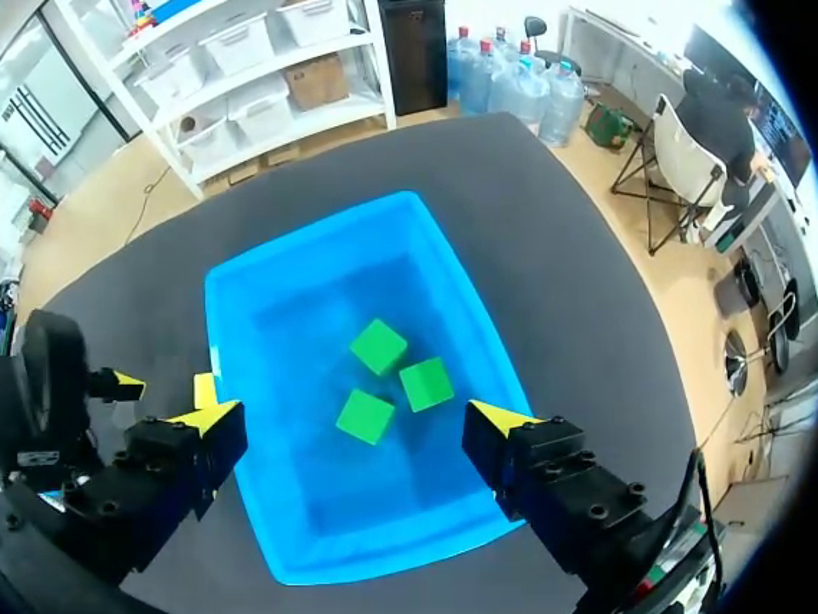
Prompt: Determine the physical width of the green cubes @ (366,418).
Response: 3.2 cm

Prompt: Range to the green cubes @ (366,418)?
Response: 18.6 cm

